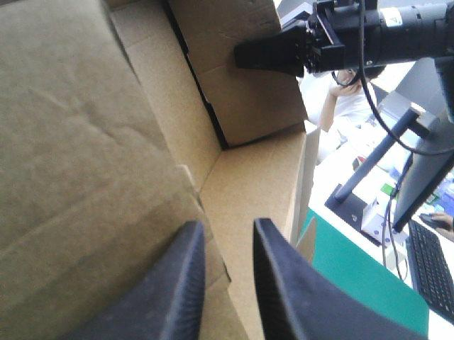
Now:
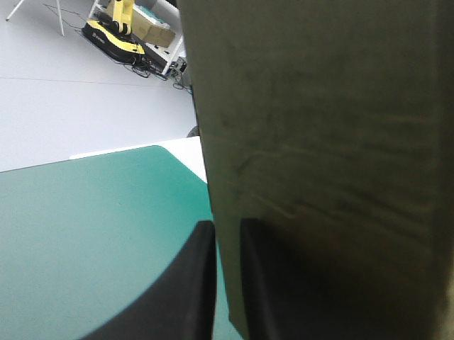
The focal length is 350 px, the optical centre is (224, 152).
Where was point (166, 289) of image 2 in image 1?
on the gripper
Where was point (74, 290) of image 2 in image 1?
hidden
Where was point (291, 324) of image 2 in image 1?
on the gripper
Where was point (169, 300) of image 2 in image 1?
on the gripper
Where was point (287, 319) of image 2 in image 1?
on the gripper
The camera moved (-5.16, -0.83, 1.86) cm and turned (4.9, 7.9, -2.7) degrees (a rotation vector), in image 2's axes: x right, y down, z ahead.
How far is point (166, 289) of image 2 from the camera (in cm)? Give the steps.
Same point in image 1: it moves with the camera, so can't triangulate
Estimated depth ≈ 7.6 cm
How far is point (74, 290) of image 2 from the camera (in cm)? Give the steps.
Same point in image 1: hidden, so can't triangulate
Estimated depth ≈ 47.1 cm
